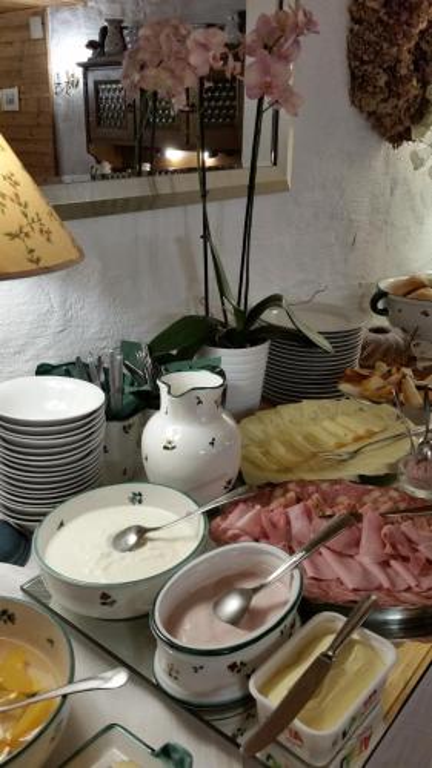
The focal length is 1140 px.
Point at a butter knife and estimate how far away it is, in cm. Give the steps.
Location: (306, 682)
Edge pixels: (249, 756), (374, 596)
Size in pixels = sqrt((374 - 249)**2 + (756 - 596)**2) = 203 px
True size ~ 20.3 cm
Depth = focal length * true size / size in pixels = 1140 * 20.3 / 203 = 114.0 cm
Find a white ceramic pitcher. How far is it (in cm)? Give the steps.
Location: (192, 436)
Edge pixels: (186, 370), (199, 503)
Size in pixels = sqrt((199 - 186)**2 + (503 - 370)**2) = 134 px
True size ~ 17.8 cm
Depth = focal length * true size / size in pixels = 1140 * 17.8 / 134 = 151.4 cm
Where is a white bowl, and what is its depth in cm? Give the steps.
Location: (116, 592)
Edge pixels: (57, 601), (179, 492)
Size in pixels = sqrt((179 - 57)**2 + (601 - 492)**2) = 164 px
True size ~ 18.6 cm
Depth = focal length * true size / size in pixels = 1140 * 18.6 / 164 = 129.3 cm
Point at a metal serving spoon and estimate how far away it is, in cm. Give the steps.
Location: (246, 595)
Edge pixels: (217, 616), (357, 512)
Size in pixels = sqrt((357 - 217)**2 + (616 - 512)**2) = 174 px
True size ~ 19.4 cm
Depth = focal length * true size / size in pixels = 1140 * 19.4 / 174 = 127.1 cm
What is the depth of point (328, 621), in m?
1.260
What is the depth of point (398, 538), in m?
1.420
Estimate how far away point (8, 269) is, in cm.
127.6
